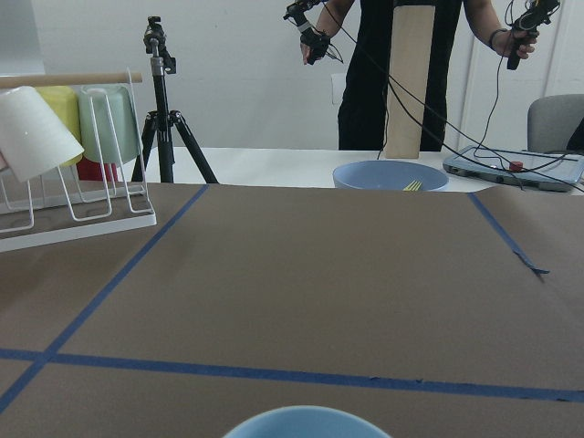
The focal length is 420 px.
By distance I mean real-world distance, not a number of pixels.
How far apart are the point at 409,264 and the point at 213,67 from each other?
2235 millimetres

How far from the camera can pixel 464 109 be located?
238.5 centimetres

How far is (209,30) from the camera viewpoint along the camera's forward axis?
2315mm

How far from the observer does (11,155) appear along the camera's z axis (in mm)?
434

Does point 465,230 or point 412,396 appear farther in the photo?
point 465,230

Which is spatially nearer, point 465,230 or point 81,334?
point 81,334

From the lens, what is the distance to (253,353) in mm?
310

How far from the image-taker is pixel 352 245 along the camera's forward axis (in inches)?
18.47

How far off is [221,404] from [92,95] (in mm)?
386

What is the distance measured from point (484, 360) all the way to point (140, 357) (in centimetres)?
24.7

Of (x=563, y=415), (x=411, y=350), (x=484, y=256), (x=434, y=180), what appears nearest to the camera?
(x=563, y=415)

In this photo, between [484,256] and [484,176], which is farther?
[484,176]

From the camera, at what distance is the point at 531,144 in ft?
4.959

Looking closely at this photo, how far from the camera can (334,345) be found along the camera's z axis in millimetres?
317

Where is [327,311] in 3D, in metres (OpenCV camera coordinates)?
(0.029, 0.076, 0.356)

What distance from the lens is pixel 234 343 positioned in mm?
320

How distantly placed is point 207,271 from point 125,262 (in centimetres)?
9.0

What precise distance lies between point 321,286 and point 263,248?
9.8cm

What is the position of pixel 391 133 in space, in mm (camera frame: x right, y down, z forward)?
(276, -243, 1177)

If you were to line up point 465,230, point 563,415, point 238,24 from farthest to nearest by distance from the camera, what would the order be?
point 238,24, point 465,230, point 563,415

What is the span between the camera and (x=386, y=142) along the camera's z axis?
47.22 inches

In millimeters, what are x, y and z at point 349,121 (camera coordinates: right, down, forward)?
(210, -370, 1575)

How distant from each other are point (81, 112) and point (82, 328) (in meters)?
0.279
